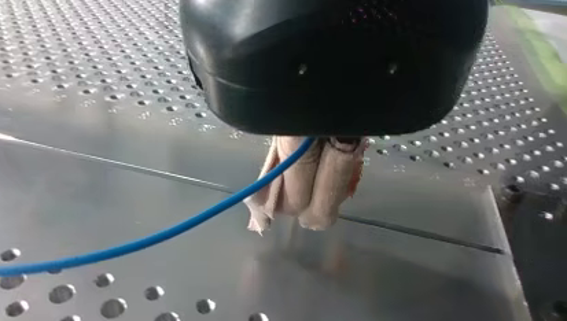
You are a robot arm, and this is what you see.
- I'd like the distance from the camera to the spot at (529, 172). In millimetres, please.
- About 255 mm
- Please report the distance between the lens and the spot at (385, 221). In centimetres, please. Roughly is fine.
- About 20 cm
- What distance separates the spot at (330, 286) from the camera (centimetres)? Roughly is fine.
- About 16 cm
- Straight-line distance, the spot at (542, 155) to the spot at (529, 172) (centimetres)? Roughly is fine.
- About 3 cm
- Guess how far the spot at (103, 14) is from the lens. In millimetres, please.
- About 438 mm
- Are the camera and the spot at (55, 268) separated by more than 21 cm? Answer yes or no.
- No
